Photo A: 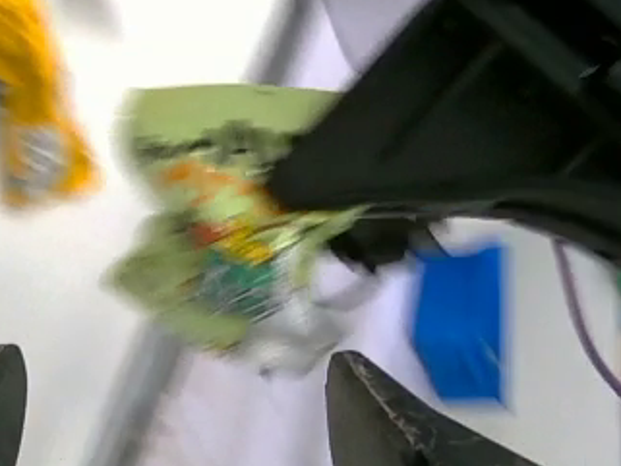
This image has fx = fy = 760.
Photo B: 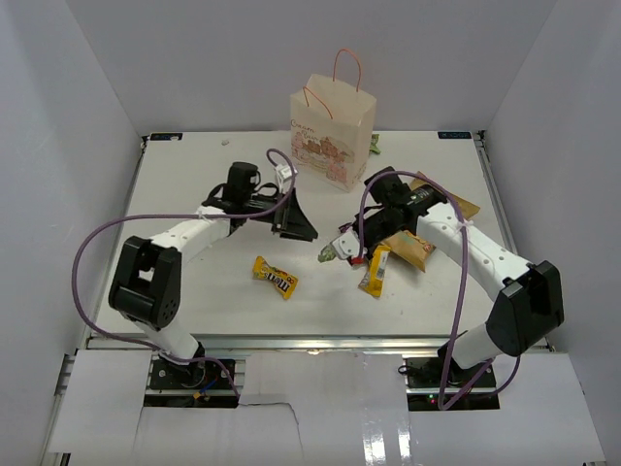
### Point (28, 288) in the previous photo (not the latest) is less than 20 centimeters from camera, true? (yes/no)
no

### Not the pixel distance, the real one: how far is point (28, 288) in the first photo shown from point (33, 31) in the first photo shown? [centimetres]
about 12.7 centimeters

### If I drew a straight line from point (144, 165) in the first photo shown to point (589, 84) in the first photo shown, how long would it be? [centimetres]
about 12.5 centimeters

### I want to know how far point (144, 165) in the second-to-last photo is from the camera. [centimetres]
about 22.4 centimeters

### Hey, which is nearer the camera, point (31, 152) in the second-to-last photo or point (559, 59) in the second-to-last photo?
point (559, 59) in the second-to-last photo

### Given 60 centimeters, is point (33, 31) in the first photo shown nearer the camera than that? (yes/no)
yes

